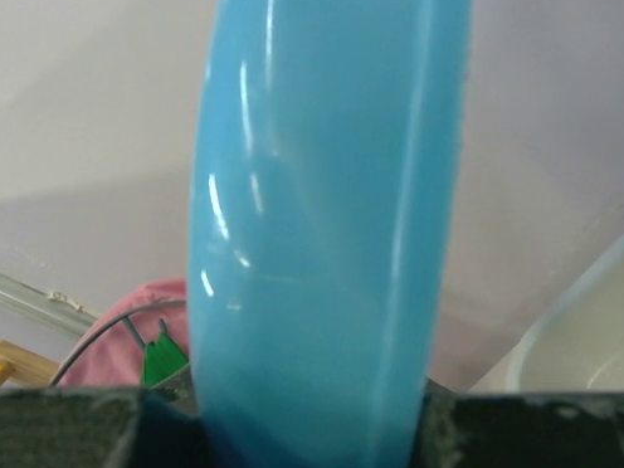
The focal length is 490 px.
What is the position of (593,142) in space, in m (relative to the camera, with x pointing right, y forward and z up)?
(0.299, 0.521, 0.097)

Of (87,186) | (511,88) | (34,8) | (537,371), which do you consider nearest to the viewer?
(537,371)

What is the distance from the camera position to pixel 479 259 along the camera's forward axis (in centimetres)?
61.4

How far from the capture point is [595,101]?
1.643ft

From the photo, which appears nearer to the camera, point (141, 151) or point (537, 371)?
point (537, 371)

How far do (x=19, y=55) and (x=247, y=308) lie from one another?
65.1cm

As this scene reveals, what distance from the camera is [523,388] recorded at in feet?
1.026

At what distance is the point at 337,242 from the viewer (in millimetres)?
74

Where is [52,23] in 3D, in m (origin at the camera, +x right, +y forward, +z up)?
(-0.298, 0.554, 0.242)

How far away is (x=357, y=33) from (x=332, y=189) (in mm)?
25

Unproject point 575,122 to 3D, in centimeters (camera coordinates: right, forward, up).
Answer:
(27.7, 51.4, 11.7)

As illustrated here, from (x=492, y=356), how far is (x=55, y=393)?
716mm

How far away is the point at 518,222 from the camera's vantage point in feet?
1.904

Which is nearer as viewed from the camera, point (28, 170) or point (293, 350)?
point (293, 350)

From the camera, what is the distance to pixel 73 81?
0.585 metres

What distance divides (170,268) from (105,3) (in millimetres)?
352

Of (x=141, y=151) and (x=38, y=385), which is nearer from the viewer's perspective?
(x=38, y=385)

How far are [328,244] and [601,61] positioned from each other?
525 mm

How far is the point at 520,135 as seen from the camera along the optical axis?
0.531 m

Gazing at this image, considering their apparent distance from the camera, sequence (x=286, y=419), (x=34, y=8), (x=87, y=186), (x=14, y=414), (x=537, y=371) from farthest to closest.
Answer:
(x=87, y=186)
(x=34, y=8)
(x=537, y=371)
(x=286, y=419)
(x=14, y=414)

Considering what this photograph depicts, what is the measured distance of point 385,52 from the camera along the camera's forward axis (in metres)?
0.076

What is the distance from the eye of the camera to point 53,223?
0.699 meters

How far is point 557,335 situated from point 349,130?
0.289 meters
